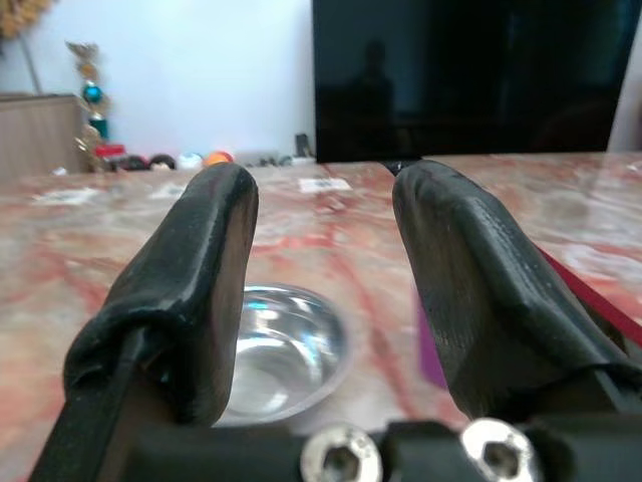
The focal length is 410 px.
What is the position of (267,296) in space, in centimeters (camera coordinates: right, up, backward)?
(-4.1, -4.9, -32.5)

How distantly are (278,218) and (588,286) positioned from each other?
0.413m

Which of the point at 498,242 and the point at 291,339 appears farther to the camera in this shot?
the point at 291,339

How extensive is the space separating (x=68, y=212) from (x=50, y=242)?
0.510ft

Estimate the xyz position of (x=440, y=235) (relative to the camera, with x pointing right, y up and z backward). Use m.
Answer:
(0.022, 0.000, -0.073)

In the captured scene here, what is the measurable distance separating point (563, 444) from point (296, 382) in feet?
0.840

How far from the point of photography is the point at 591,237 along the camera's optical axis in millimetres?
503

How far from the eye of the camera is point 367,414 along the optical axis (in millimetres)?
262

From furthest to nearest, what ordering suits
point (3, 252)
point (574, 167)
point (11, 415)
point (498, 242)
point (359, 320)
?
point (574, 167) > point (3, 252) > point (359, 320) > point (11, 415) > point (498, 242)

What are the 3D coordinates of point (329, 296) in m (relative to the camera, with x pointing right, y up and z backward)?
(0.011, -0.061, -0.402)

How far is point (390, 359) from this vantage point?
1.024ft

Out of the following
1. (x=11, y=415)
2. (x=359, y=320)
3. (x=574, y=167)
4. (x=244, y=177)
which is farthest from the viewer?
(x=574, y=167)

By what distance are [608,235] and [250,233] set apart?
0.571 m

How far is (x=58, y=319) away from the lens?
37.7 centimetres

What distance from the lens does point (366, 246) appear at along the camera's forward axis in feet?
1.698

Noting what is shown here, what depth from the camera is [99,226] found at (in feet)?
2.024

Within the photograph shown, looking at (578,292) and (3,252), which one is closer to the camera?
(578,292)

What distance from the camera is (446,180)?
0.079m

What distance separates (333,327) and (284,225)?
32.5cm

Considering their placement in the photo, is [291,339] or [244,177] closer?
[244,177]

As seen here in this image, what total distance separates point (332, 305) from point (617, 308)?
0.878 ft

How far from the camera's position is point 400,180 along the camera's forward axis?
0.319 ft

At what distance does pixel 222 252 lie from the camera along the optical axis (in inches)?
2.49
